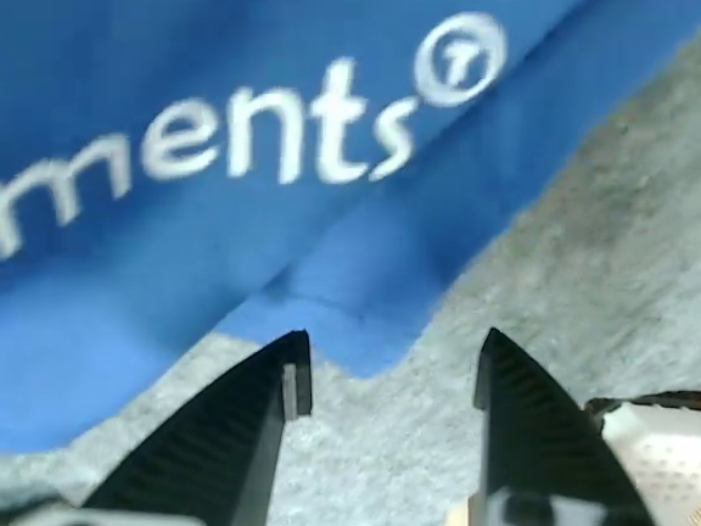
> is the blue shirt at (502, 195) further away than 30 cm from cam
Nope.
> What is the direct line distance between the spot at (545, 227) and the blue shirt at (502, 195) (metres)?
I'd say 0.017 m.
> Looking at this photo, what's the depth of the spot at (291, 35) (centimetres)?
That's 9.3 cm.
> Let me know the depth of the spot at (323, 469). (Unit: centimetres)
Roughly 18.4 cm from the viewpoint.
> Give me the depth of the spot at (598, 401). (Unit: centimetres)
I'd say 19.4 cm.
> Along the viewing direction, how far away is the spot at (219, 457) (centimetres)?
Close to 9.1 cm.
